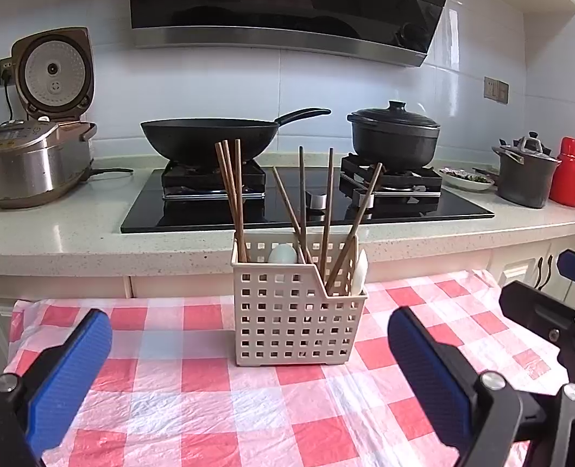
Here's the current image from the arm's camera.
> Estimate how far from the lens the perforated white utensil basket near (x=292, y=316) is.
359 millimetres
> I'd like the distance from the camera to the spot at pixel (x=474, y=73).
1121 millimetres
> From where this photo was taken, how far away is the open rice cooker near (x=39, y=164)?
552 millimetres
> How far back from the lens is the speckled countertop near (x=33, y=230)?
477 millimetres
> In terms of distance from the camera, does the lidded pot near (x=395, y=134) exceed the wok near (x=208, y=134)?
yes
